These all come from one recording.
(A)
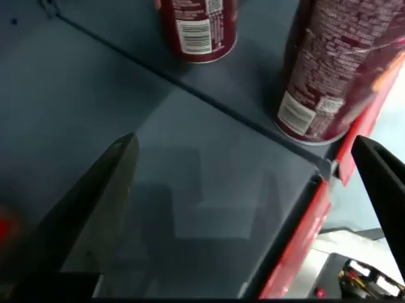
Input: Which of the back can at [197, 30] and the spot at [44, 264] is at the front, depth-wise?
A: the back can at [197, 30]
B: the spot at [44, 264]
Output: B
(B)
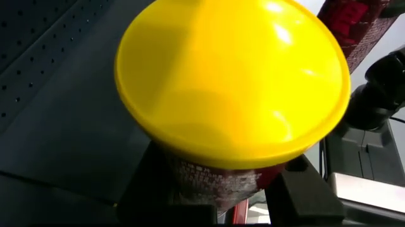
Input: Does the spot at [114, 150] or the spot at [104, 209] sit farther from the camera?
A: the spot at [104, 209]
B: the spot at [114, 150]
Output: B
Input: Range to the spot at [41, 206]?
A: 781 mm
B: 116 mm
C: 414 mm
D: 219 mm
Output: D
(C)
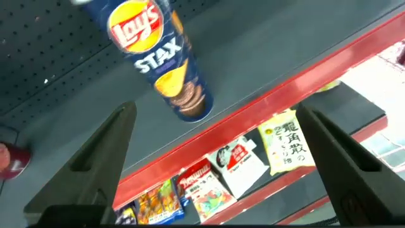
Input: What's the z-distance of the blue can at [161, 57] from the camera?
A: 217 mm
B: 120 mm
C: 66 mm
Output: A
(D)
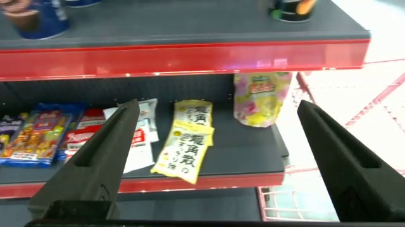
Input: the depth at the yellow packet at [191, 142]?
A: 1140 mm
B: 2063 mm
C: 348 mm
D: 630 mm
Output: D
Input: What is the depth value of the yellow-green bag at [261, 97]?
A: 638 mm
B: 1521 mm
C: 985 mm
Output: A
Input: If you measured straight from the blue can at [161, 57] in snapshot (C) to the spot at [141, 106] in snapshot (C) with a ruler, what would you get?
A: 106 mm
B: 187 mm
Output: B
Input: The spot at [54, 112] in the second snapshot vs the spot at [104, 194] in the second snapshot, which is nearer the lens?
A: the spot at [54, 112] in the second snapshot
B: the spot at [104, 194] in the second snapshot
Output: B
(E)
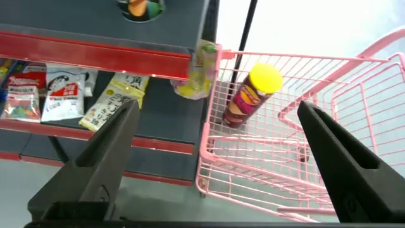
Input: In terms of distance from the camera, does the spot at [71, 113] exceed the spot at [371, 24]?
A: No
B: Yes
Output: A
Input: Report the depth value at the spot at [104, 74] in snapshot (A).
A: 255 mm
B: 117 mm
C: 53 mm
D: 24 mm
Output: A
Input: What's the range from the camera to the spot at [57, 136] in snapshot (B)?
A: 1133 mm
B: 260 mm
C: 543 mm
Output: B
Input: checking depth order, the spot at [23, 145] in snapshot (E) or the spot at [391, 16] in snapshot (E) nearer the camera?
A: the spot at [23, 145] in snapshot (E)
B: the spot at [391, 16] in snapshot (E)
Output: A
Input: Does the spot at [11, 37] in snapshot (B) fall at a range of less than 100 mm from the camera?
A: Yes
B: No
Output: B
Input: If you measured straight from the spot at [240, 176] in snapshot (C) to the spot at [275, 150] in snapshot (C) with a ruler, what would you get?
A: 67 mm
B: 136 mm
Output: B
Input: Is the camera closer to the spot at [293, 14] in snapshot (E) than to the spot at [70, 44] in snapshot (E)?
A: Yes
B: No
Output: B
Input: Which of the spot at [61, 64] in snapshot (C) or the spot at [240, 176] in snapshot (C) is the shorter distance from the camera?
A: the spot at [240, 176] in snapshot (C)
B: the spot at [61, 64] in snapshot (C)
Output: B
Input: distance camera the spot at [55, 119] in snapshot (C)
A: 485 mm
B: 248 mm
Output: A
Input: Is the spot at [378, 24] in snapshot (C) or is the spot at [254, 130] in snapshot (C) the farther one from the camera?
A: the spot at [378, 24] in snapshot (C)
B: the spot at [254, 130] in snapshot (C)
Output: B
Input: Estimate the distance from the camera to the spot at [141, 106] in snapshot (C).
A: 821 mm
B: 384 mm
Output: B
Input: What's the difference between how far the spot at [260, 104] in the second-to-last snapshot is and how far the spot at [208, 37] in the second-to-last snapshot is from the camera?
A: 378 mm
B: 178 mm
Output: A
